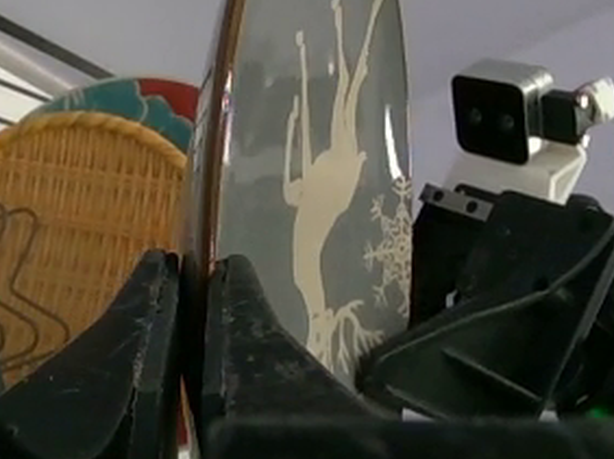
- Find the distance between the spot at pixel <81, 98> and the camera. Measure in cm.
- 48.9cm
- Depth-wise, the spot at pixel <547, 227> or the spot at pixel <214, 9>: which comes first?
- the spot at pixel <547, 227>
- As seen in the photo, which lies farther from the camera: the spot at pixel <216, 296> or the spot at pixel <536, 103>?
- the spot at pixel <536, 103>
